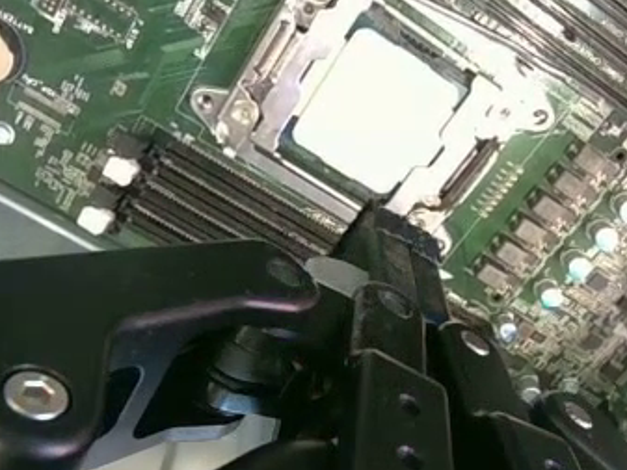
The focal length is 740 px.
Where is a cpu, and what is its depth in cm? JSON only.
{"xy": [380, 108], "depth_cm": 23.5}
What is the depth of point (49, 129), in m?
0.247
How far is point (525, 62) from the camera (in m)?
0.235
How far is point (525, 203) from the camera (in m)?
0.260
